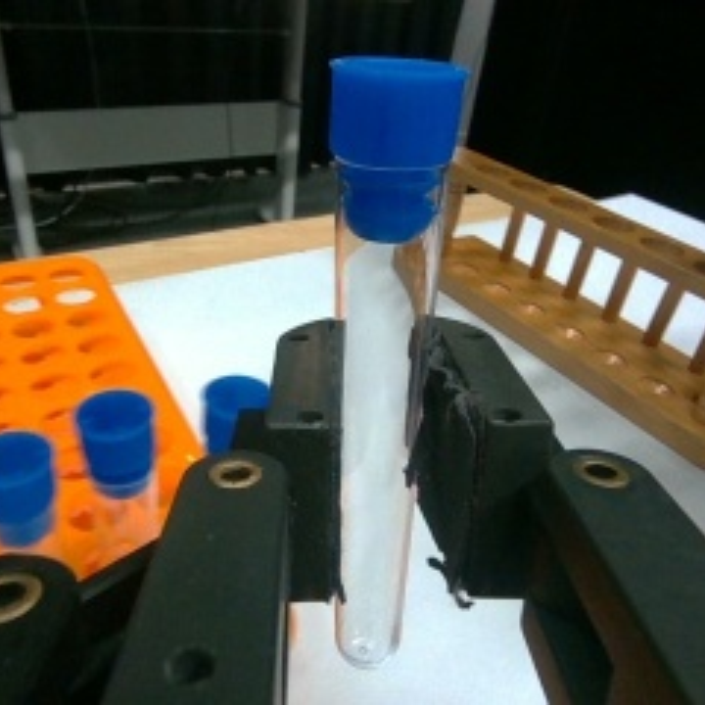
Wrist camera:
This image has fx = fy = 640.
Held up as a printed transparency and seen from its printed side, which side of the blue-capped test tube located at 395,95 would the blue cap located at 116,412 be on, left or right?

left

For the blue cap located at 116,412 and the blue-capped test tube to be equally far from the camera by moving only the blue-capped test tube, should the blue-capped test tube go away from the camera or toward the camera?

away from the camera

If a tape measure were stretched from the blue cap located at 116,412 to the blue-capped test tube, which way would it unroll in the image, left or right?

right

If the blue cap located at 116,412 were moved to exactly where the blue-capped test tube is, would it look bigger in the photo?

yes

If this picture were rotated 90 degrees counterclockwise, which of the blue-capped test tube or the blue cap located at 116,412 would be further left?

the blue-capped test tube

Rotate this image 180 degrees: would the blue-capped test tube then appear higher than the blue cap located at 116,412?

no

